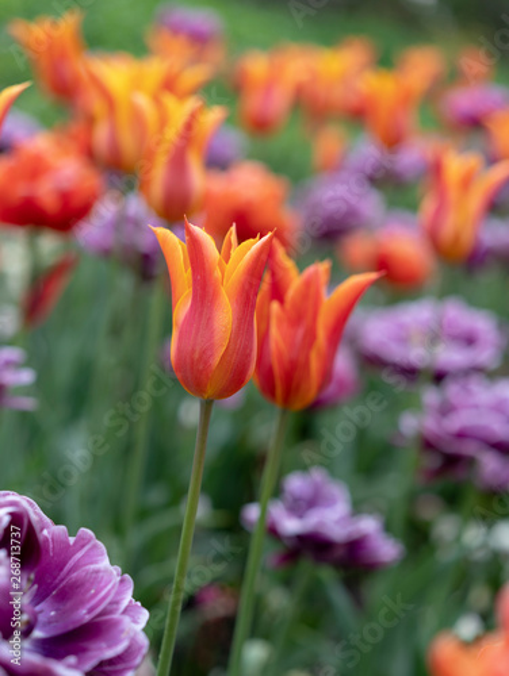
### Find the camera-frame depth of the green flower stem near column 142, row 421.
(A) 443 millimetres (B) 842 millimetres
(B)

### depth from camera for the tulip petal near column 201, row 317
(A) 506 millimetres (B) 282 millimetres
(A)

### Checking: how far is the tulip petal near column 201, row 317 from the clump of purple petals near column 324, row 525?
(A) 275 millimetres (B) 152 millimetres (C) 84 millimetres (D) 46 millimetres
(A)

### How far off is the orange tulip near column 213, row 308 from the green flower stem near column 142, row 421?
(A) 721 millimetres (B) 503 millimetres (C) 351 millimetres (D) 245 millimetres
(C)

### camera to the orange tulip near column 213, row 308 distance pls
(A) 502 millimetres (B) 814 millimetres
(A)

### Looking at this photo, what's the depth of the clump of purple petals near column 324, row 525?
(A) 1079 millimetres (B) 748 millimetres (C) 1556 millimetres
(B)

